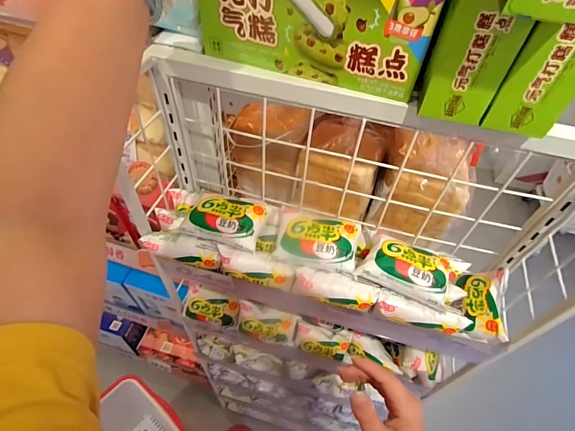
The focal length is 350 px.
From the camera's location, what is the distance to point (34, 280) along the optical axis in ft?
0.637

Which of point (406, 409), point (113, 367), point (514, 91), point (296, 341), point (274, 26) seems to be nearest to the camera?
point (514, 91)

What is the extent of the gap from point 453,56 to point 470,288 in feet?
0.912

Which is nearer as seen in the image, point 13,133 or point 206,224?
point 13,133

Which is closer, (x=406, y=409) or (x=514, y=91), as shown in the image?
(x=514, y=91)

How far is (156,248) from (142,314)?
79.9 cm

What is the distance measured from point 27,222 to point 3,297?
4.2cm

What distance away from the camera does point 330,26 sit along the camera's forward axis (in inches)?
11.03

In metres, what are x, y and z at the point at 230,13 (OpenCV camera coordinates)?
(-0.048, -0.173, 0.300)

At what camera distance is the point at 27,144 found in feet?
0.659

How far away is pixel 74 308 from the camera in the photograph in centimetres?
21.1

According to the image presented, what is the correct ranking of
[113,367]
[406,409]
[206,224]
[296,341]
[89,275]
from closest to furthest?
[89,275], [406,409], [206,224], [296,341], [113,367]

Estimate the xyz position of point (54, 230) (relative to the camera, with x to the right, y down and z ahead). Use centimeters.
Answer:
(-13.8, 0.9, 20.7)

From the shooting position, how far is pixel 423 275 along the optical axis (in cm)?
36.8

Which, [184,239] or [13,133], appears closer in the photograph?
[13,133]

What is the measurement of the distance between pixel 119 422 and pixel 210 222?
0.980m

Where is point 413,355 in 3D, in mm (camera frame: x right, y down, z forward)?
(182, 202, 506)

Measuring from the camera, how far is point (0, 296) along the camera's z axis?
18.6cm

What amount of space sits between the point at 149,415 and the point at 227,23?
46.04 inches

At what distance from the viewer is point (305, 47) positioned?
0.984 feet

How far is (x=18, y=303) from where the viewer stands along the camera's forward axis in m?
0.188

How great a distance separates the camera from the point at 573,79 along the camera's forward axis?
24.4cm

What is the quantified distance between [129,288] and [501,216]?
0.926 meters
